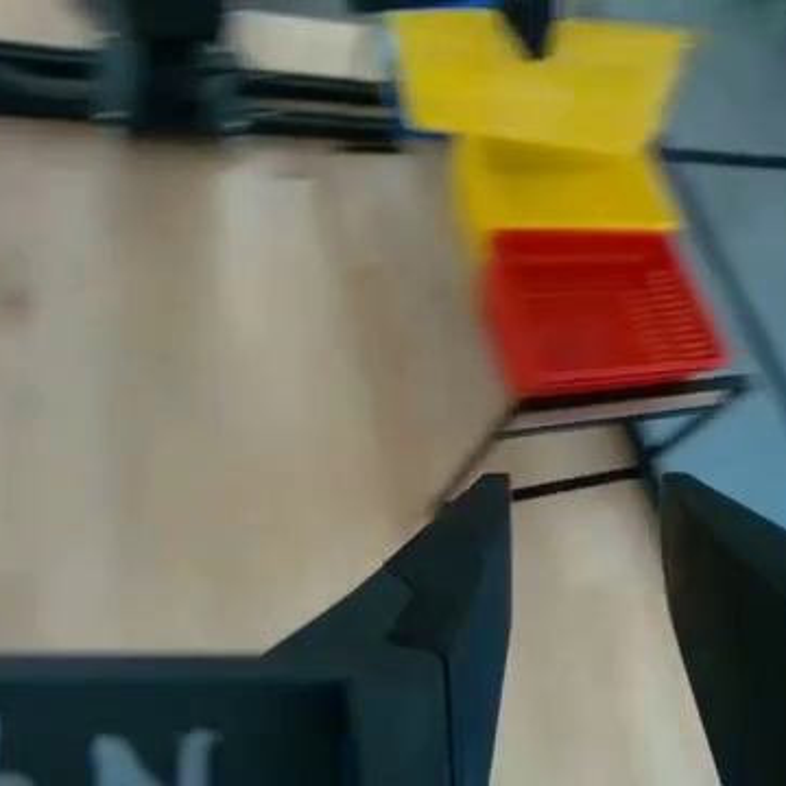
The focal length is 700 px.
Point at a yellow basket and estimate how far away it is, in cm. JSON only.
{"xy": [527, 186], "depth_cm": 55.9}
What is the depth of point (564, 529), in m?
0.614
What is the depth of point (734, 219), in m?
2.374
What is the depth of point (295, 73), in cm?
75.6
